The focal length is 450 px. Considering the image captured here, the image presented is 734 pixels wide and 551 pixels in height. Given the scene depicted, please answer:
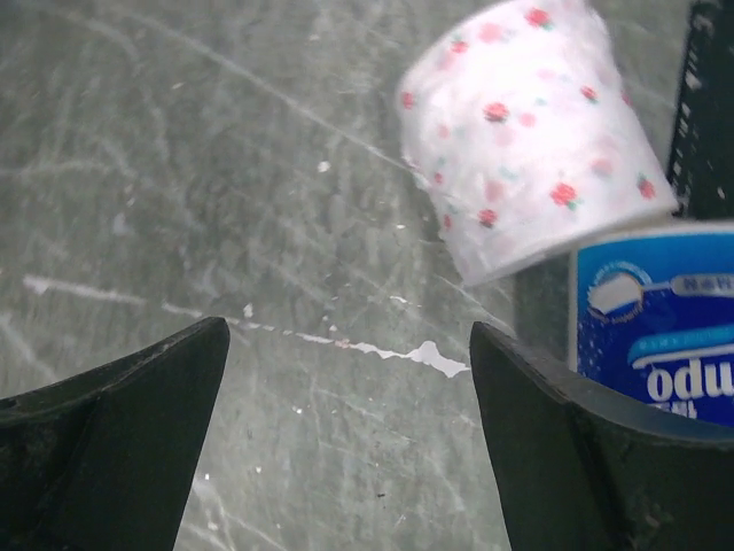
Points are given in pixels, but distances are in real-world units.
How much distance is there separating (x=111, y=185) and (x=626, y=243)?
33.6 centimetres

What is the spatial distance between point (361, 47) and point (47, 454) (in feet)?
1.048

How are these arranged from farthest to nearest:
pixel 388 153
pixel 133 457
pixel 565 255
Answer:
pixel 388 153, pixel 565 255, pixel 133 457

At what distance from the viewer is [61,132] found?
33.9 centimetres

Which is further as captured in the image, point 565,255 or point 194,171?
point 194,171

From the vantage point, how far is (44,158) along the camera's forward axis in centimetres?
33.8

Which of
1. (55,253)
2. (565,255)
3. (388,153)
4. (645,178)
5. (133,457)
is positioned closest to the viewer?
(133,457)

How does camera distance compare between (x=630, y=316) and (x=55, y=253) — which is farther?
(x=55, y=253)

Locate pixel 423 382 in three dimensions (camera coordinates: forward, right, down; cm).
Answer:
(29.0, 3.7, 6.7)

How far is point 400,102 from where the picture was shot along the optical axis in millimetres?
247

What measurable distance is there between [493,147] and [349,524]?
0.794ft

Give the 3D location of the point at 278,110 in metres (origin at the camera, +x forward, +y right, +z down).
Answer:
(0.321, -0.063, -0.120)

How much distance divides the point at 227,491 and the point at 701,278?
0.294m

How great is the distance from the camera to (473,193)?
0.214 m

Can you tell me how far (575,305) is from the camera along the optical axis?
0.237m

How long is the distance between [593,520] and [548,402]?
0.023 m

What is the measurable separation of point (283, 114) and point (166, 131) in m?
0.089

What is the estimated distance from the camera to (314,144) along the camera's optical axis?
0.315 meters

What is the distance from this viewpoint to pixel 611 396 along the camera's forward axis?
0.087 metres

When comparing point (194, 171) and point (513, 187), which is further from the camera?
point (194, 171)

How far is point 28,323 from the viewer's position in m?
0.326

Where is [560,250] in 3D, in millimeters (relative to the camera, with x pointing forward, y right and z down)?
(210, 91, -13)

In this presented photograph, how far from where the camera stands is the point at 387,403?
0.291 m
